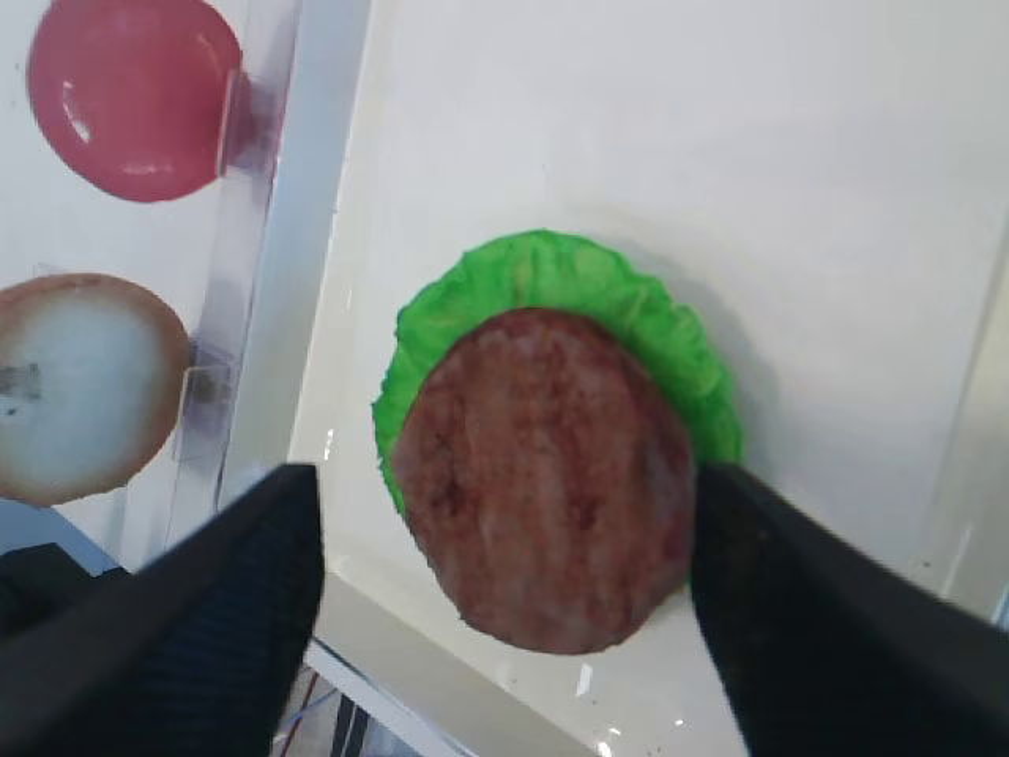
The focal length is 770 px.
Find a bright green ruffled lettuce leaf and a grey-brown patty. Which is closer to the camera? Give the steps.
Bright green ruffled lettuce leaf: pixel (533, 268), depth ≈ 22.7 cm
Grey-brown patty: pixel (544, 461), depth ≈ 19.8 cm
Compare the depths: 19.8 < 22.7
Closer to the camera: grey-brown patty
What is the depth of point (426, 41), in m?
0.269
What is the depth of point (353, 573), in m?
0.310
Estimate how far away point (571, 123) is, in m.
0.239
